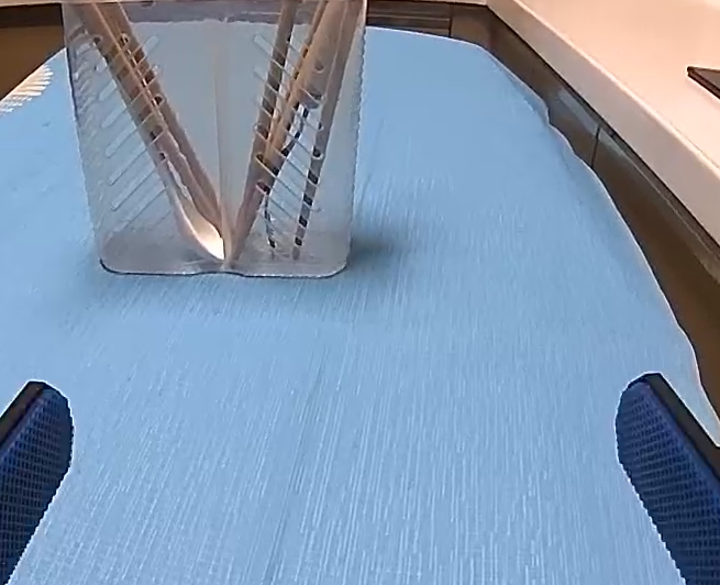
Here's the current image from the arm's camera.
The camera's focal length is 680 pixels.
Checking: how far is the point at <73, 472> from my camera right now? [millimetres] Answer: 247 millimetres
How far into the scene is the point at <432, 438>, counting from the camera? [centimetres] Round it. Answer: 28 centimetres
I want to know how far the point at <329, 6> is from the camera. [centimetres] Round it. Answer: 28 centimetres
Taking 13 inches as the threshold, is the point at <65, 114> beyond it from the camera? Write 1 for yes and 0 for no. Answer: 1
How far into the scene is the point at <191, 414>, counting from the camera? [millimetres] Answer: 279 millimetres
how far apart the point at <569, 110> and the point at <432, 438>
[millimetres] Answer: 486 millimetres
